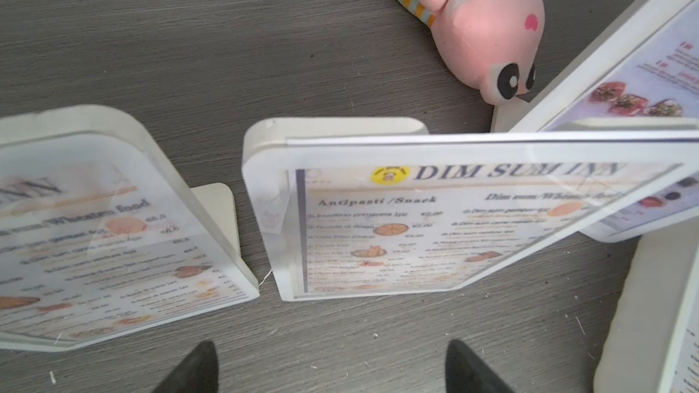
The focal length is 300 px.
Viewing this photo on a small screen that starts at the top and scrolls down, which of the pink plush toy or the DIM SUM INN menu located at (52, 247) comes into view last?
the DIM SUM INN menu
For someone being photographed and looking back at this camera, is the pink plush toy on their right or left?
left
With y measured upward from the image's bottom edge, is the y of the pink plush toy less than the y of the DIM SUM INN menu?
no
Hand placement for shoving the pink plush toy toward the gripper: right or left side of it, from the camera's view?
right
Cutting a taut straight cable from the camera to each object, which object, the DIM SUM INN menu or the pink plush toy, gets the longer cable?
the pink plush toy
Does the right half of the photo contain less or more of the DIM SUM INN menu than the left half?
less
